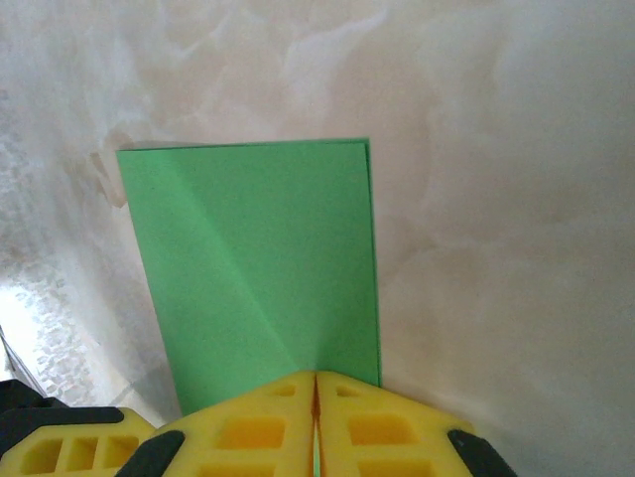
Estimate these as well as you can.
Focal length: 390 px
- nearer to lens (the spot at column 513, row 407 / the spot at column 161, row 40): the spot at column 513, row 407
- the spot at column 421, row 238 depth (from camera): 6.3 cm
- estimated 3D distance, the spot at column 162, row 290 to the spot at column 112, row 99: 6.5 cm
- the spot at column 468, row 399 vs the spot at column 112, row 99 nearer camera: the spot at column 468, row 399
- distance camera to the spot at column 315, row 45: 6.6 cm
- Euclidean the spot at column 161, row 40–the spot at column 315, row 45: 5.0 cm
